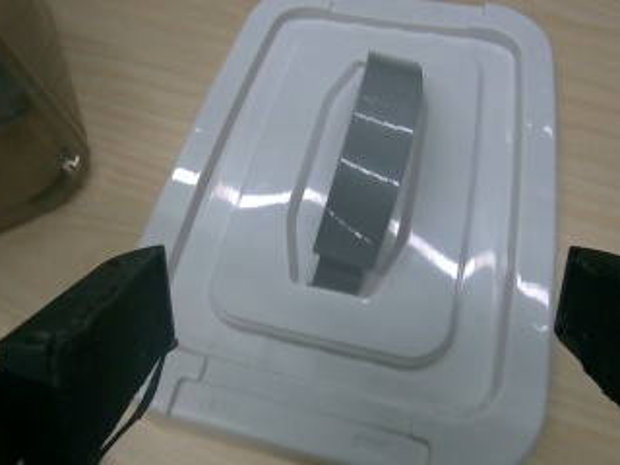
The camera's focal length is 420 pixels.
By my estimate, the lid @ <372, 241> is 6 inches from the camera.
By my estimate, the point at <390, 407> is 6 inches from the camera.
By my estimate, the point at <299, 128> is 9 inches from the camera.
By my estimate, the point at <382, 43> is 9 inches from the camera.
By my estimate, the point at <281, 99> is 9 inches from the camera.
By my estimate, the point at <258, 72> is 9 inches from the camera.
